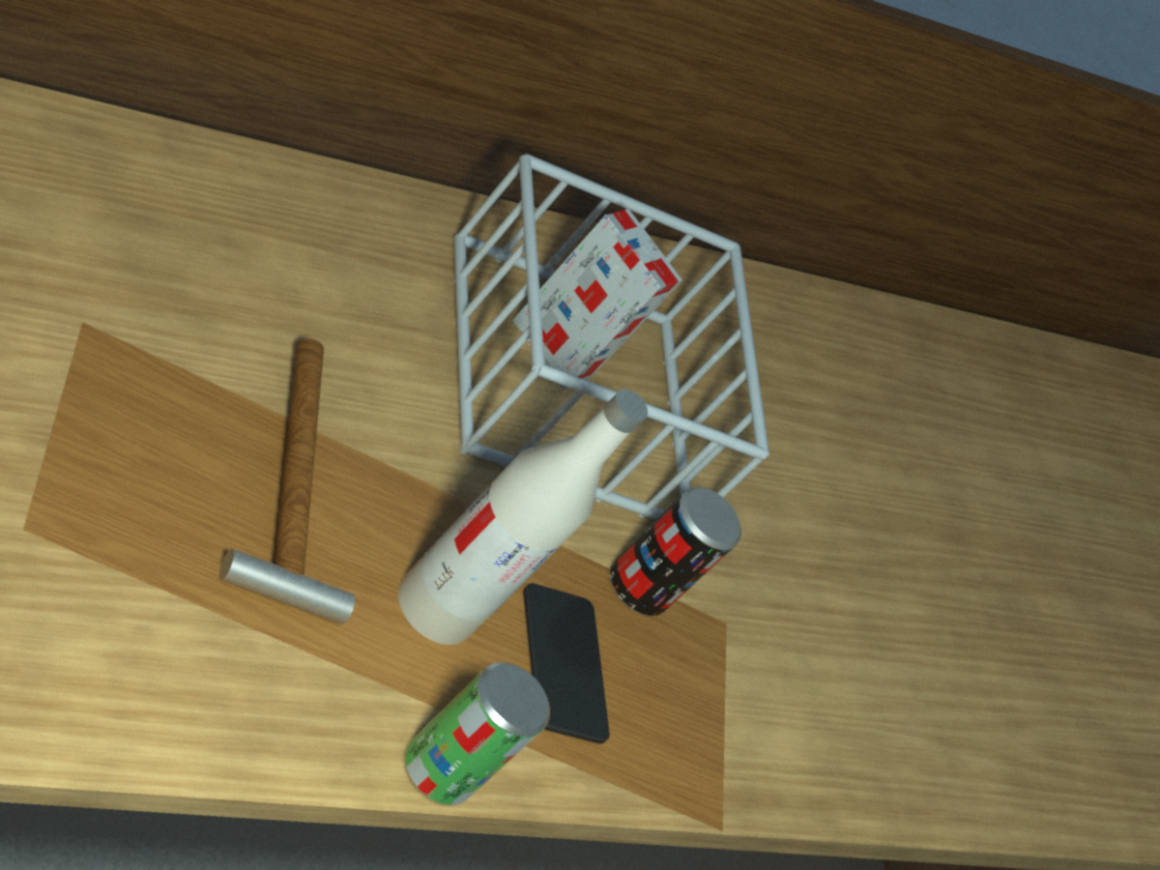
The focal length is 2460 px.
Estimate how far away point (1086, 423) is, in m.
2.863
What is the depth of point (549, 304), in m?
2.351
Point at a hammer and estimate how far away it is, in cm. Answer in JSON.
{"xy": [294, 508], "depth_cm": 204.3}
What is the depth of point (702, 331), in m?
2.443
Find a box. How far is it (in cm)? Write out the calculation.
Pixel: (600, 295)
Endpoints: (563, 264), (634, 331)
Size in pixels = √((634 − 563)² + (331 − 264)²) = 98 px
Actual size ≈ 9.3 cm
Distance from the camera = focal length × actual size / size in pixels = 2460 × 9.3 / 98 = 233.4 cm
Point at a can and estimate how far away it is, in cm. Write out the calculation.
Pixel: (477, 734)
Endpoints: (421, 790), (534, 679)
Size in pixels = √((534 − 421)² + (790 − 679)²) = 158 px
Actual size ≈ 13.1 cm
Distance from the camera = focal length × actual size / size in pixels = 2460 × 13.1 / 158 = 204.0 cm
